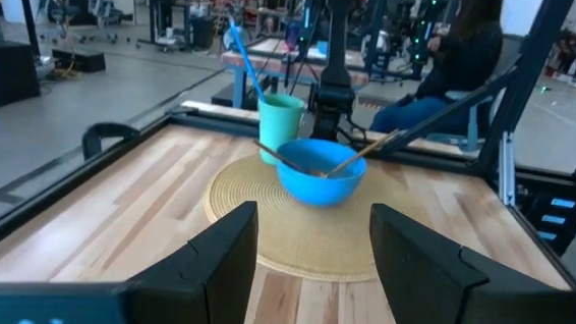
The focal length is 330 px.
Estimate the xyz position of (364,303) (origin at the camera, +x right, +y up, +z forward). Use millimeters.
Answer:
(96, -175, 407)

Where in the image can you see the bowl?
(318, 172)

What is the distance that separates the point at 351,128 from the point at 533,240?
52.2 cm

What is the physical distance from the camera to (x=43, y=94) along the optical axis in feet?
12.439

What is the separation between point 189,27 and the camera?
18.721 ft

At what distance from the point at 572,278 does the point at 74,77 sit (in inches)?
211.81

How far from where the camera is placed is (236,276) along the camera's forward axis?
0.076m

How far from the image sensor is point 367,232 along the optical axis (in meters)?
0.533

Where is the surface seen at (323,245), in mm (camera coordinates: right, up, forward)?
(53, -124, 493)

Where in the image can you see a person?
(460, 52)

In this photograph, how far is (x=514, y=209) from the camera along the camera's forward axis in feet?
2.184

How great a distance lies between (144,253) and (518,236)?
0.622 meters

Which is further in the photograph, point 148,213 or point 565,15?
point 565,15

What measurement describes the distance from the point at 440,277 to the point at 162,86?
16.131 feet

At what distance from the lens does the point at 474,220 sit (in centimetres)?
61.4

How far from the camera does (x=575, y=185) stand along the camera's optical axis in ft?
2.523

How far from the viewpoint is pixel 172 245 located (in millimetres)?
460

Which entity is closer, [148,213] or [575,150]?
[148,213]

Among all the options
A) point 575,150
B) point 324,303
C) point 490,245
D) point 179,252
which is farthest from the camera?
point 575,150
